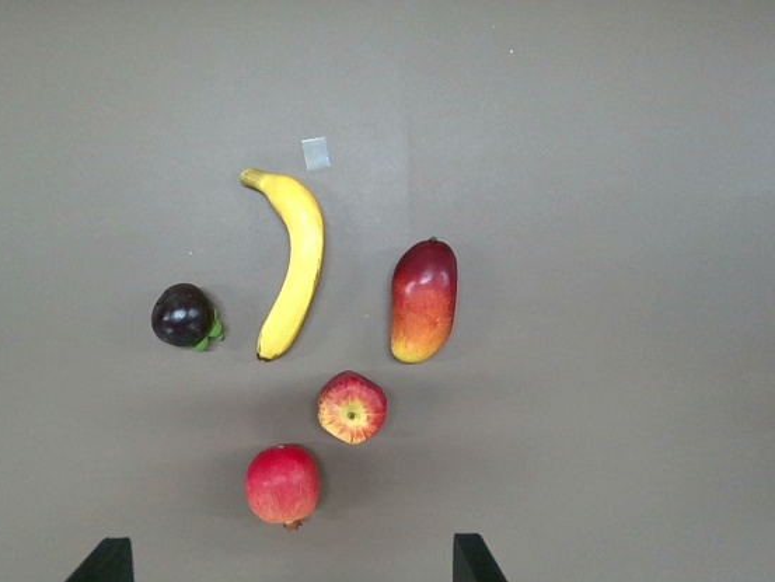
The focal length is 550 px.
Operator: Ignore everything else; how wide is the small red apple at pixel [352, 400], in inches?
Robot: 2.6
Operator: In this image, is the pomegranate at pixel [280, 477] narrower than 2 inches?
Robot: no
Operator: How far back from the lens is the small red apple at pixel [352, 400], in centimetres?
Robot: 52.1
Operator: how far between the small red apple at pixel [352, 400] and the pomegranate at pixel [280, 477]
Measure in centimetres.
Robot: 10.5
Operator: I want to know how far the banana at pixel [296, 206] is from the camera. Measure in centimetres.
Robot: 51.8
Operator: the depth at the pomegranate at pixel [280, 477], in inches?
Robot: 21.1
